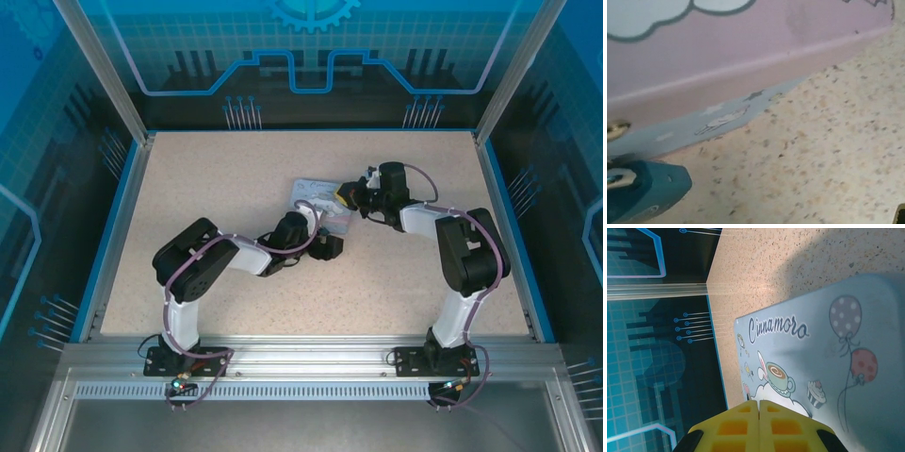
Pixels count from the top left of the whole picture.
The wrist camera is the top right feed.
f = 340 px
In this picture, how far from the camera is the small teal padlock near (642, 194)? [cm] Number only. 7.6
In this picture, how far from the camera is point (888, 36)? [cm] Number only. 22.4
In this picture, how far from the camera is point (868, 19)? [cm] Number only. 7.8
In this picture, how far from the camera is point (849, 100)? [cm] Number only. 18.1
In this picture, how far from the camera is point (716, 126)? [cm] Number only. 11.2
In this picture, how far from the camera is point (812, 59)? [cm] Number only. 7.0
